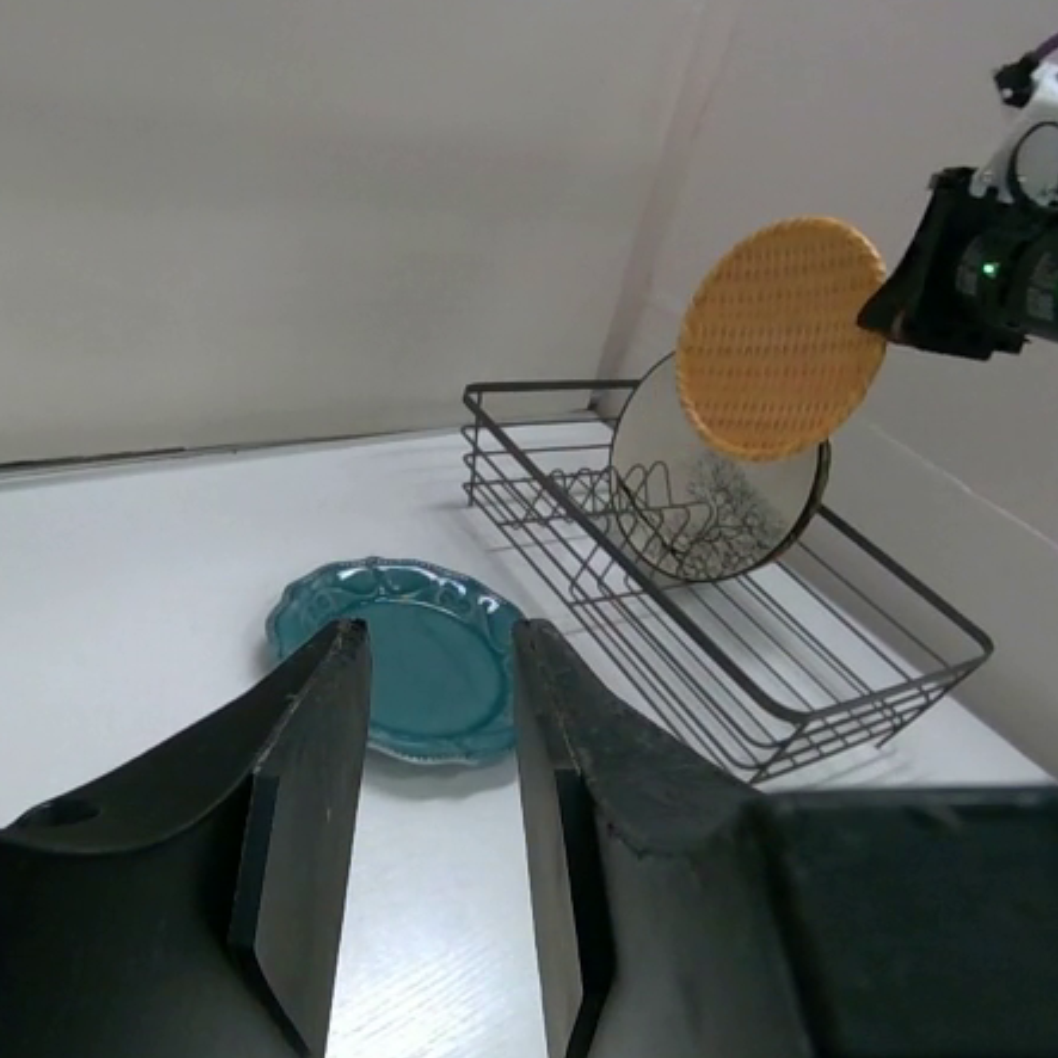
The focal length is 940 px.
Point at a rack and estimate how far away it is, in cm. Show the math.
Location: (803, 660)
Edge pixels: (465, 396), (894, 735)
Span in pixels = √((894 - 465)² + (735 - 396)²) = 547 px
True span ≈ 45.2 cm
Distance from the camera = focal length × true span / span in pixels = 940 × 45.2 / 547 = 77.7 cm
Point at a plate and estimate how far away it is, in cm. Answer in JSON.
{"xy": [443, 631], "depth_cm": 69.0}
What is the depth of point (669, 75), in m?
0.914
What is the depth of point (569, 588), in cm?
78.9
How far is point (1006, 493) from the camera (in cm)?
79.7
